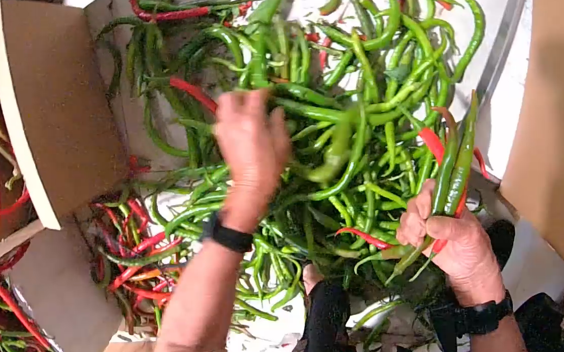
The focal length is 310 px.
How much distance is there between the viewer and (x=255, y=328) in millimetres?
666

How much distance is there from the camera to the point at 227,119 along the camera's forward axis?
37.9cm

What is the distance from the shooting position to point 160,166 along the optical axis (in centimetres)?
53.8

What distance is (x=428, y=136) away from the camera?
28.0 cm

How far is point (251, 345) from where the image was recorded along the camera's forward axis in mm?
691

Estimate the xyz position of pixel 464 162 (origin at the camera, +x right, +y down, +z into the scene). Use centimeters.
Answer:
(17.8, -1.2, 26.7)

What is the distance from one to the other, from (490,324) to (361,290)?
0.315 metres

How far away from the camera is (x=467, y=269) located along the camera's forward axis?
0.293 metres

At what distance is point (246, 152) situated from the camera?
35.1cm

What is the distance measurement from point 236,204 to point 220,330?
14.3 centimetres

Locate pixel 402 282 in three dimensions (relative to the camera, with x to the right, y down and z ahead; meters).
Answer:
(0.243, 0.213, 0.567)

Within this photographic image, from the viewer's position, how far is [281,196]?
1.442 ft

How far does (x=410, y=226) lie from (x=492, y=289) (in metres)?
0.138

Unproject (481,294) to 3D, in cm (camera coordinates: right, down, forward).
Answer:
(22.9, 13.6, 28.5)

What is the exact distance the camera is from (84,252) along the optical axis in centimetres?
59.2

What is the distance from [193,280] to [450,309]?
301 millimetres
